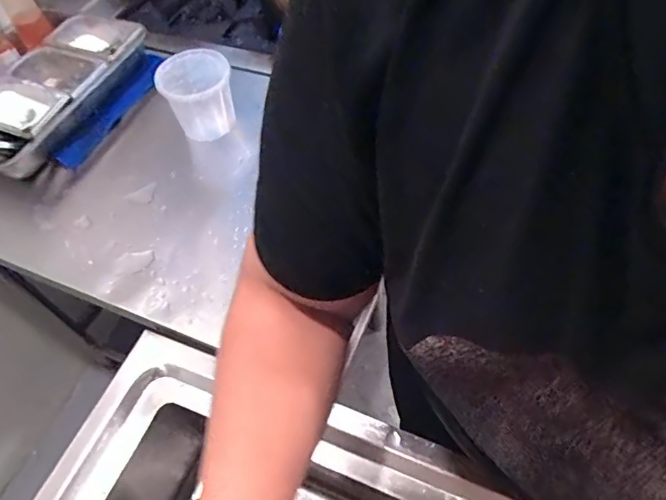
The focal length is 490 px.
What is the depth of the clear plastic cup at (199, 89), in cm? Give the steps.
Edges: (197, 48), (197, 141)
Physical size ≈ 15.8 cm
Size in the image = 141 - 48 = 93 px
Distance = focal length × physical size / size in the image = 490 × 15.8 / 93 = 83.2 cm
